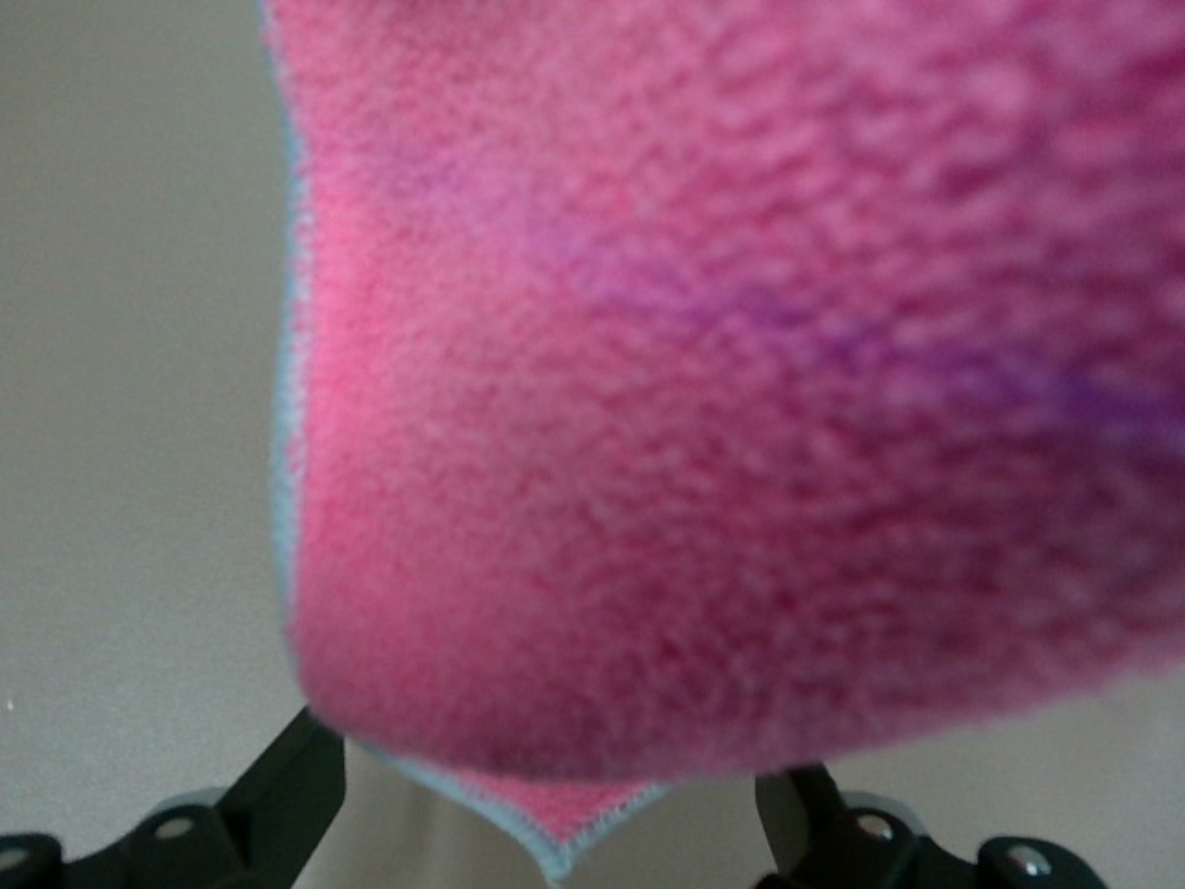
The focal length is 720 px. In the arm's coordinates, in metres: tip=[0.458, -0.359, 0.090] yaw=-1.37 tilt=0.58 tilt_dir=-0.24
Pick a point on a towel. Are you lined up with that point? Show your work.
Towel: at (730, 430)
Going straight down, the gripper lands at: (553, 723)
Offset right in the image ~ 0.002 m
Offset up in the image ~ 0.027 m
Image right, in the arm's axes = (cos(yaw), sin(yaw)) = (cos(-1.37), sin(-1.37)) = (0.199, -0.980)
Image up, in the arm's axes = (-sin(yaw), cos(yaw)) = (0.980, 0.199)
Move = offset right * image right + offset up * image up = 0.002 * (0.199, -0.980) + 0.027 * (0.980, 0.199) = (0.027, 0.003) m
Goal = tip + move = (0.458, -0.359) + (0.027, 0.003) = (0.485, -0.356) m
Distance to move = sqrt(0.027**2 + 0.003**2) = 0.027 m
Lined up (within 0.02 m)? 0.027 >= 0.02, so no
